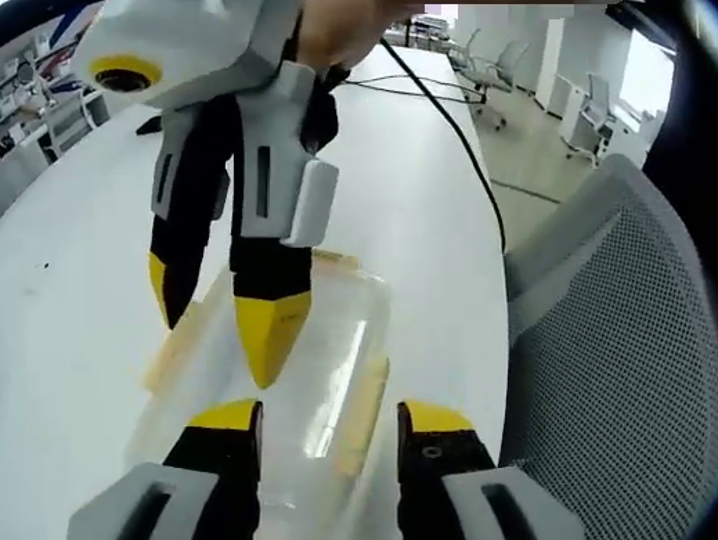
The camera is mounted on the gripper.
What depth would a depth sensor at the camera report for the surface at (341, 215)?
Answer:
317 mm
Tell me the distance from the camera to the surface at (140, 420).
Answer:
159 mm
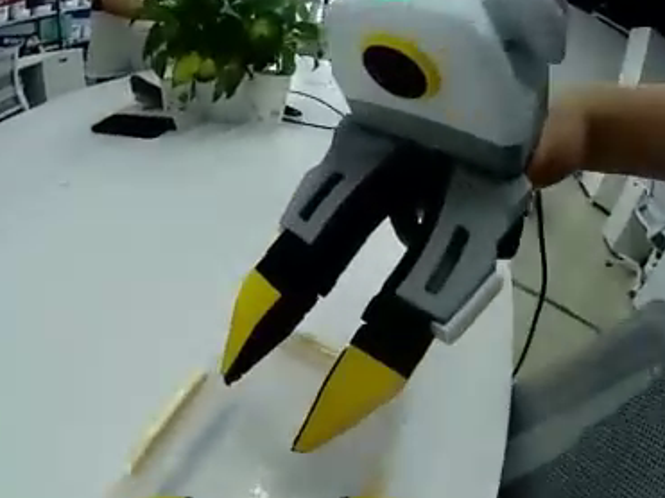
What depth would a depth sensor at the camera report for the white tabletop at (8, 328)?
Answer:
240 mm
Tell me the distance from the camera to the surface at (515, 131).
Answer:
108 mm
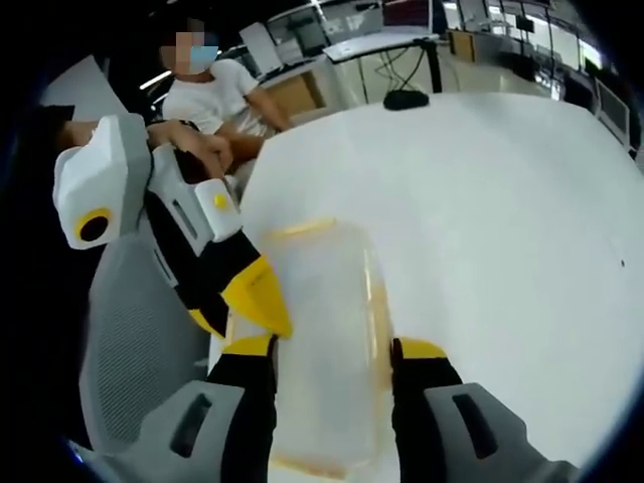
What depth would a depth sensor at the camera report for the surface at (473, 156)?
Answer:
235 mm
Tell me the distance from the camera to the container at (327, 342).
Answer:
183 mm
